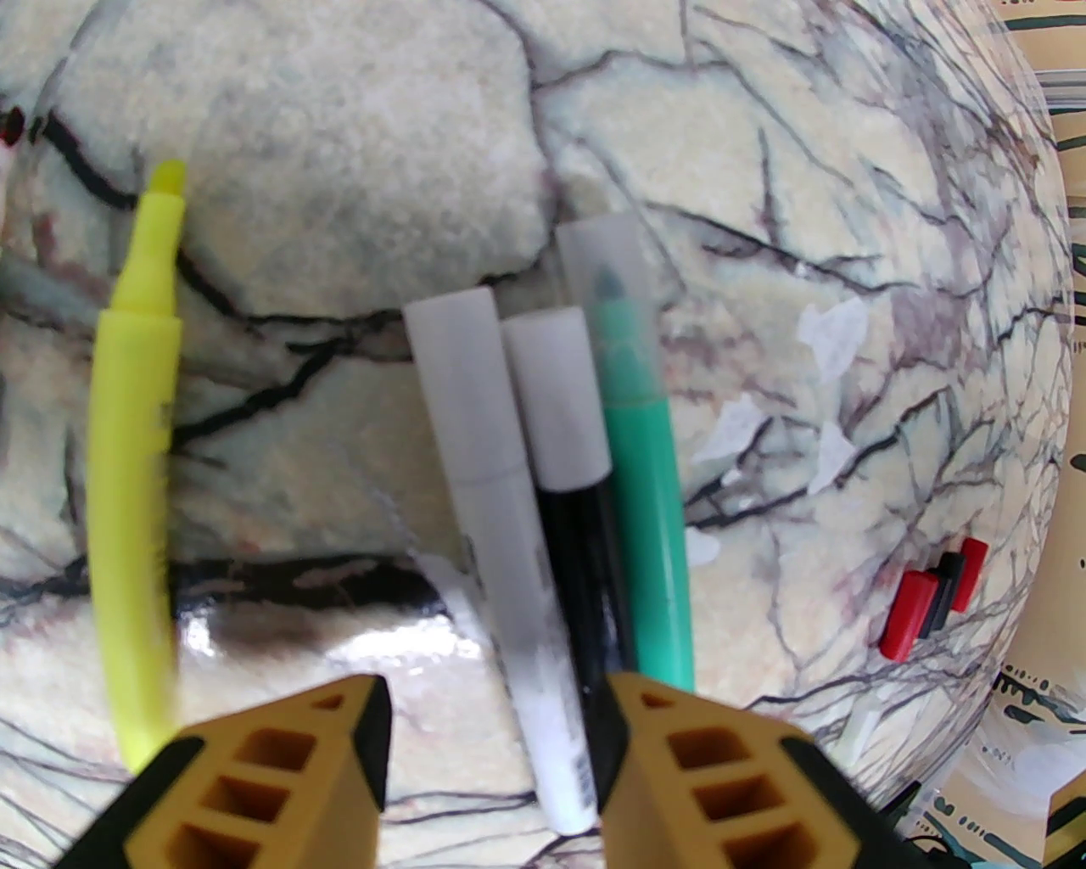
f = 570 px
Operator: How far should the jaws open to grab the white marker pen near (454, 330)?
Robot: 13 millimetres
Operator: Estimate depth: the yellow pen near (137, 345).
Robot: 74 millimetres
Operator: How far away does the red pen cap near (918, 586) sit from the point where this was shot?
Robot: 171 millimetres
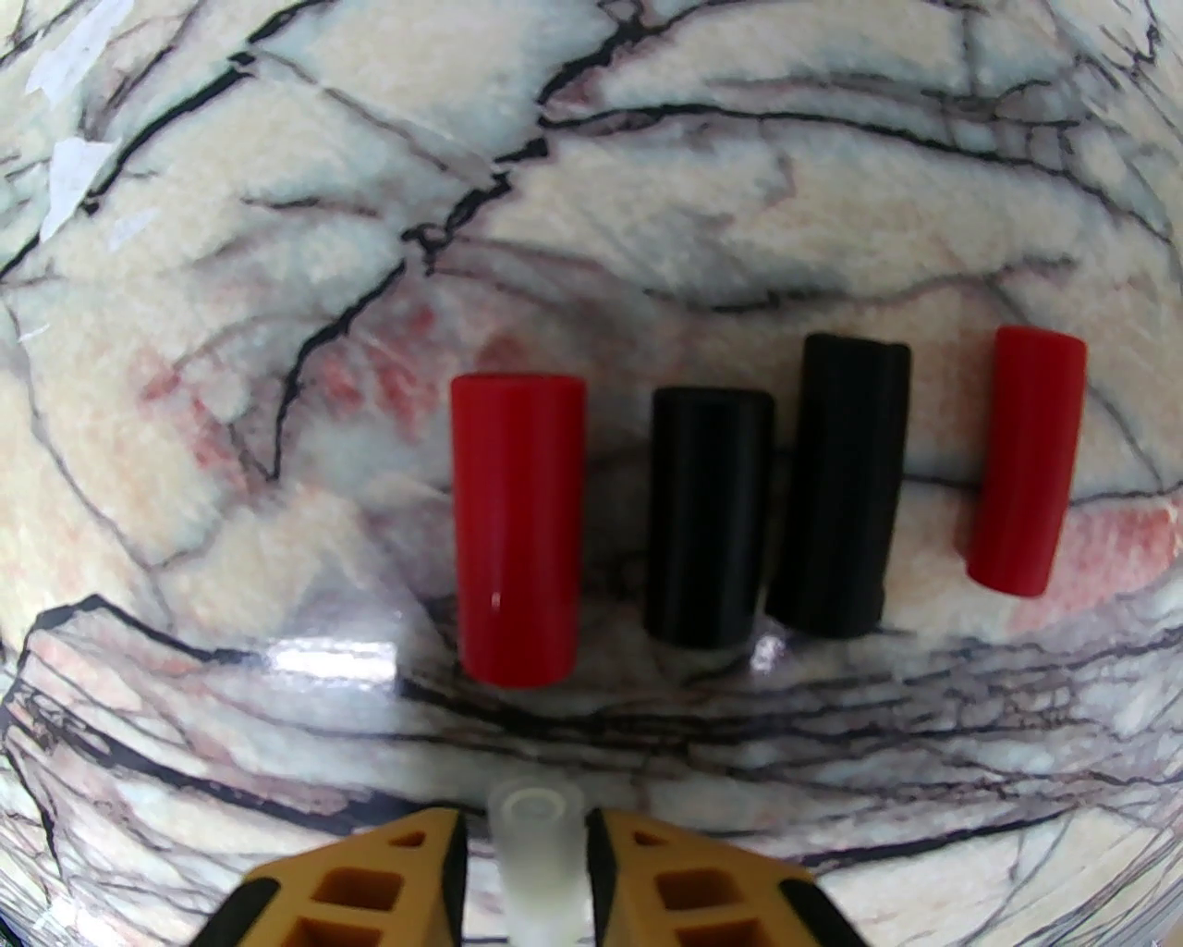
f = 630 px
Operator: How far should the jaws open to grab the red cap near (515, 425)?
Robot: 15 millimetres
Operator: Estimate depth: the red cap near (515, 425).
Robot: 69 millimetres
